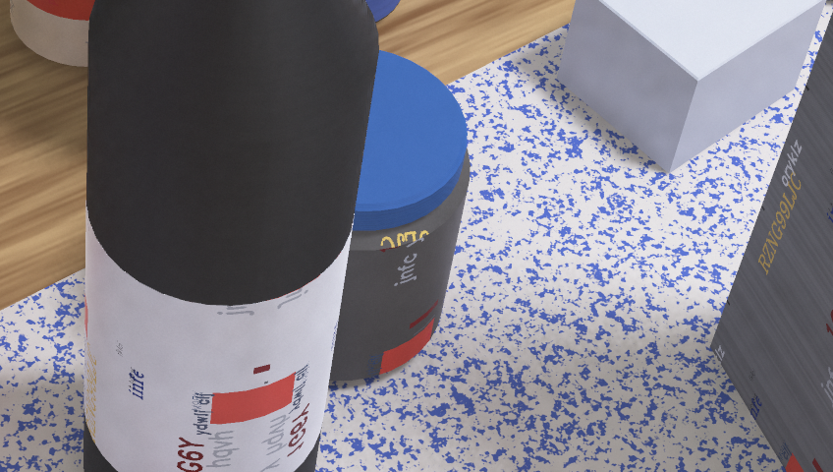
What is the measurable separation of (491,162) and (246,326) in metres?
0.273

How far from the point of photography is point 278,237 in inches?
27.43

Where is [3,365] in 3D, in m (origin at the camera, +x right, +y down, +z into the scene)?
(-0.161, 0.050, 0.881)

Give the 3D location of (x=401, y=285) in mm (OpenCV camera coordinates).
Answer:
(-6, 19, 850)

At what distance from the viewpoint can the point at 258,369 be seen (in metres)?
0.748

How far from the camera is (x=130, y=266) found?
2.352ft

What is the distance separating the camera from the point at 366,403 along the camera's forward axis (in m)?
0.890

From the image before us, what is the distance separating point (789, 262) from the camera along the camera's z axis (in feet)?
2.787

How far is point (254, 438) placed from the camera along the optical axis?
780mm

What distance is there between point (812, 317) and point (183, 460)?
24.1 cm

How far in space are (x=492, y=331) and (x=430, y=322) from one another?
3.7 centimetres

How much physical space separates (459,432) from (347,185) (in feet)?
0.674

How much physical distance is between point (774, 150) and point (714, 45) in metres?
0.073

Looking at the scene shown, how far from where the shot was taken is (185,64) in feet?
2.132

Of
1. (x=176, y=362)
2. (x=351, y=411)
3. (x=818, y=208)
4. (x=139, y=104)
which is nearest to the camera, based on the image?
(x=139, y=104)

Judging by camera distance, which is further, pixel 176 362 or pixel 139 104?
pixel 176 362

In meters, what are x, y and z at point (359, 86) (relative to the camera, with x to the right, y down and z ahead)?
(-0.017, -0.045, 0.674)

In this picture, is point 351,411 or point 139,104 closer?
point 139,104

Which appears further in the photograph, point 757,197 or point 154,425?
point 757,197

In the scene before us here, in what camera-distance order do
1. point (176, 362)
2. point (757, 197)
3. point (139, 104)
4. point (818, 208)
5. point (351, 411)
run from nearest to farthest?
1. point (139, 104)
2. point (176, 362)
3. point (818, 208)
4. point (351, 411)
5. point (757, 197)

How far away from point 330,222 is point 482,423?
7.96 inches

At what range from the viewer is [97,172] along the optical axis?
0.703m

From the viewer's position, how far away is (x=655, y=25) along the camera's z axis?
0.958m
